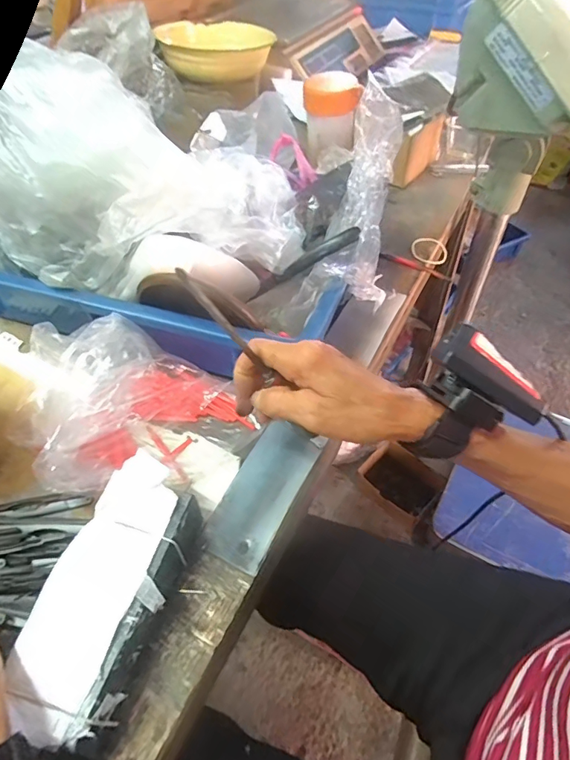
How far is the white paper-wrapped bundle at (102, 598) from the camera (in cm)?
30.1
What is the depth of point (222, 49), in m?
0.76
